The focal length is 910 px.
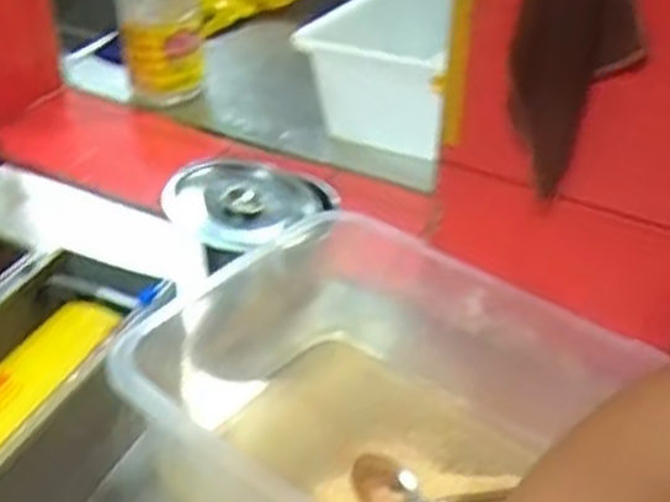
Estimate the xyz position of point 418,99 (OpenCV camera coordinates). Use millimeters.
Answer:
(105, -193, 1154)

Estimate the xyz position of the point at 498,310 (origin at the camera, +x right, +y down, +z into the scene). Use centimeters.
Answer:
(13.9, 5.1, 77.7)

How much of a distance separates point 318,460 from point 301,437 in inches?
1.01

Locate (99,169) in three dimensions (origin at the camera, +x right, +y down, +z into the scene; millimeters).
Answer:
(-349, -121, 1338)

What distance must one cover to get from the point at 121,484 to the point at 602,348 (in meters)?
0.408

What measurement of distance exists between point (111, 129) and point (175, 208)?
0.353 metres

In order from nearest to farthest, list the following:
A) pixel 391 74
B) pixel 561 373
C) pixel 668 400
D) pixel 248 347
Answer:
pixel 668 400 < pixel 561 373 < pixel 248 347 < pixel 391 74

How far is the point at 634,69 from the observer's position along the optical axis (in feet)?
2.337

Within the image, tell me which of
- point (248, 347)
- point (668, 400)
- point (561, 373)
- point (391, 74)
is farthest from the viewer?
point (391, 74)

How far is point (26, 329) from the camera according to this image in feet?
2.522

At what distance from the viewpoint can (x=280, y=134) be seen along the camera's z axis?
1316 mm

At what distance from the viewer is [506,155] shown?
2.619ft

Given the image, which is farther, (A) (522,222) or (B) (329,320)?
(B) (329,320)

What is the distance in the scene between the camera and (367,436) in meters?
0.802

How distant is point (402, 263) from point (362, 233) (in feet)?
0.156

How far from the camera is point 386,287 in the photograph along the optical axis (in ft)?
2.870

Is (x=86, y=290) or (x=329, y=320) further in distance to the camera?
(x=329, y=320)

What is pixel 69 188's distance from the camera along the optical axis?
1216mm

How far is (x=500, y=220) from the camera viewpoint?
867mm

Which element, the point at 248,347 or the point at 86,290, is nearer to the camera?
the point at 86,290

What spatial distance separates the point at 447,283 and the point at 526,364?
0.098 metres

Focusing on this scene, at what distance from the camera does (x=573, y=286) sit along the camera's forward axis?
904 mm

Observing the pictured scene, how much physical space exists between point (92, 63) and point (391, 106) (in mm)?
615
